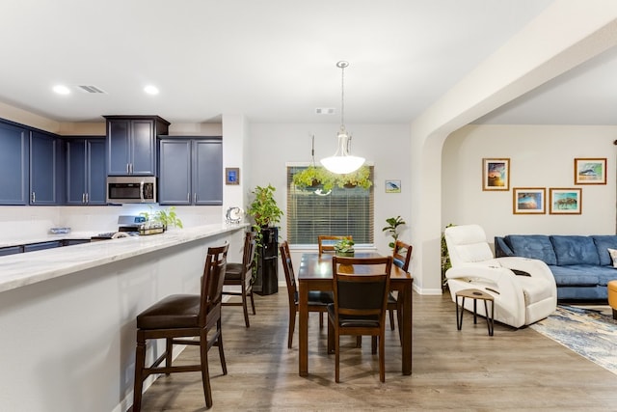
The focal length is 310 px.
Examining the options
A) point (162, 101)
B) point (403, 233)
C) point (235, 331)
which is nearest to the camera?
point (235, 331)

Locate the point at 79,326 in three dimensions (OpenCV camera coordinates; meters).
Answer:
(-1.22, 0.64, 1.66)

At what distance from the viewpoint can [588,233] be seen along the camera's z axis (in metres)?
5.38

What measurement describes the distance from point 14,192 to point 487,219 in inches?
284

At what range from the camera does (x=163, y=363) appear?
8.80ft

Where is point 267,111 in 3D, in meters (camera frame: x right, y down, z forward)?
(-0.61, -1.41, 4.65)

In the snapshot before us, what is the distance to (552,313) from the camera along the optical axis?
13.1ft

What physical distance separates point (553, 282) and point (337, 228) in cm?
301

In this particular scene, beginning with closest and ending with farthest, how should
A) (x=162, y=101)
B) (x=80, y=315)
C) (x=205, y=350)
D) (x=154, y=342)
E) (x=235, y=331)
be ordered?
1. (x=80, y=315)
2. (x=205, y=350)
3. (x=154, y=342)
4. (x=235, y=331)
5. (x=162, y=101)

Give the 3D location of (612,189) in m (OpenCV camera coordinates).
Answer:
(5.24, -0.28, 5.38)

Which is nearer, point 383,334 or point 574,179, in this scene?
point 383,334

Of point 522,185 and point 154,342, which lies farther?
point 522,185

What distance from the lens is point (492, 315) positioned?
331 cm

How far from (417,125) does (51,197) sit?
19.2ft

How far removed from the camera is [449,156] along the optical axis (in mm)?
5410

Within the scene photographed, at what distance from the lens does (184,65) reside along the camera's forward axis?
10.3ft

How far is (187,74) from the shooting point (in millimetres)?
3369

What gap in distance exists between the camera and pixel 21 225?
15.2ft

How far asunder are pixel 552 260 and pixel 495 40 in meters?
3.76

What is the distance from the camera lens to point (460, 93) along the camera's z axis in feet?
11.8

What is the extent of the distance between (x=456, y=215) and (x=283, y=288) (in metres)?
3.22

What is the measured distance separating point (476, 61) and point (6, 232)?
6.30 metres

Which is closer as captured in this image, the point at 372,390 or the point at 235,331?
the point at 372,390
